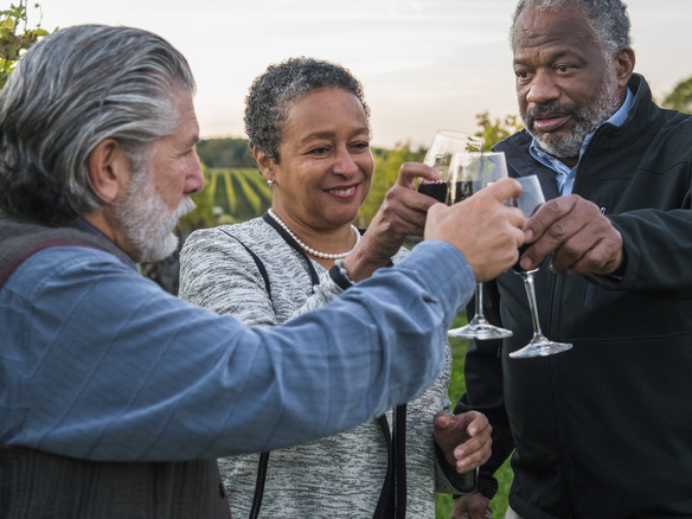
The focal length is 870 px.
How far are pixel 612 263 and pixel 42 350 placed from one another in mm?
1426

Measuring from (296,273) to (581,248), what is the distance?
37.7 inches

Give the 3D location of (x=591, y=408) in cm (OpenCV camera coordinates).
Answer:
(81, 49, 291)

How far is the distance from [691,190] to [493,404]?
116 cm

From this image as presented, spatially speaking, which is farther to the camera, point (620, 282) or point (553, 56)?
point (553, 56)

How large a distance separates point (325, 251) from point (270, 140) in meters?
0.43

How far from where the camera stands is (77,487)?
1.62 metres

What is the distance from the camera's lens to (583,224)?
7.26 feet

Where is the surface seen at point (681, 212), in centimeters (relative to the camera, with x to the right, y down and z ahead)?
(91, -13, 241)

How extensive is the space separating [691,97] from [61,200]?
8360cm

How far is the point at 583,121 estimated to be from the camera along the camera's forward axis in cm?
314

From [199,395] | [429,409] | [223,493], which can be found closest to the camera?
[199,395]

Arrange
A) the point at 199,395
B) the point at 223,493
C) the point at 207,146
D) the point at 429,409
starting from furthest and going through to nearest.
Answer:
the point at 207,146, the point at 429,409, the point at 223,493, the point at 199,395

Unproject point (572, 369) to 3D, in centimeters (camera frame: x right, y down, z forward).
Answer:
(75, 36, 292)

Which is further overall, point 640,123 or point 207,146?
point 207,146

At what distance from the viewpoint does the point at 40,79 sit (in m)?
1.71

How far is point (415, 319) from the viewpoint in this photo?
1715 millimetres

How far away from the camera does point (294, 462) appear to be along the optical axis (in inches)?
101

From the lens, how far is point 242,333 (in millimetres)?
1649

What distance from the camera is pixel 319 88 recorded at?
293 cm

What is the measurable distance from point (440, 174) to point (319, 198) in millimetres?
751

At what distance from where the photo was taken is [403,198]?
2322 millimetres

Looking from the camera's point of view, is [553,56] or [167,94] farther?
[553,56]
